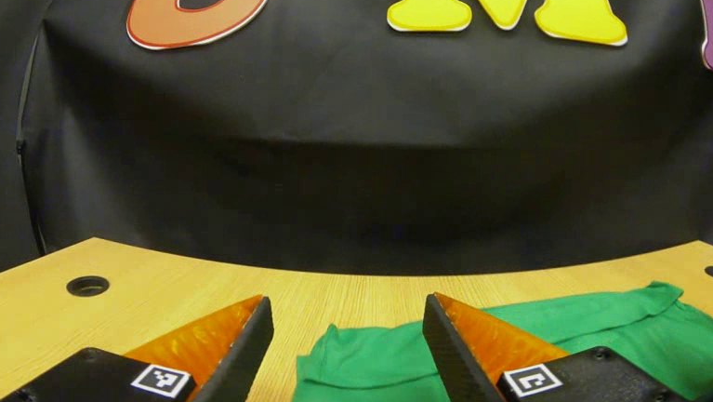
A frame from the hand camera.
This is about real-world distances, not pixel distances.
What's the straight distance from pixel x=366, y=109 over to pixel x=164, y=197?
approx. 292 mm
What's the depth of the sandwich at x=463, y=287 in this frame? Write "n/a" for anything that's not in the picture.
n/a
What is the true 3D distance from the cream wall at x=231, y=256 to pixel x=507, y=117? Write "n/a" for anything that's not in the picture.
n/a
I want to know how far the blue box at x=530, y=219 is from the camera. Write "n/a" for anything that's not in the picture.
n/a
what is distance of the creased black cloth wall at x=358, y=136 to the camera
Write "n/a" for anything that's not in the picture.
approx. 300 mm
